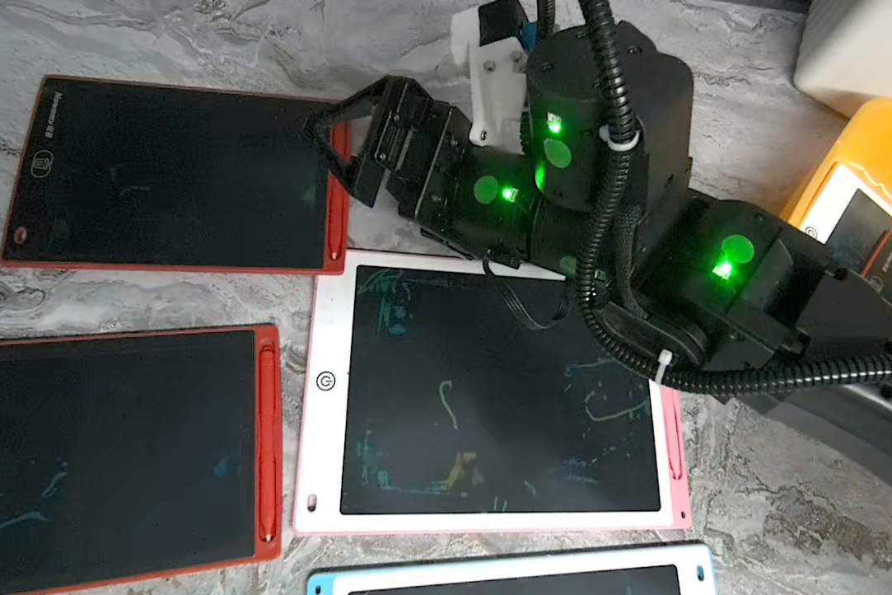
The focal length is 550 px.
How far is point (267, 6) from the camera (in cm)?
48.4
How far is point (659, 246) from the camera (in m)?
0.268
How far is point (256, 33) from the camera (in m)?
0.474
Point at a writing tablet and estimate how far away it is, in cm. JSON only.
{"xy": [70, 462], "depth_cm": 34.6}
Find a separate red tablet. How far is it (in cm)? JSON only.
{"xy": [164, 177], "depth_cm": 41.1}
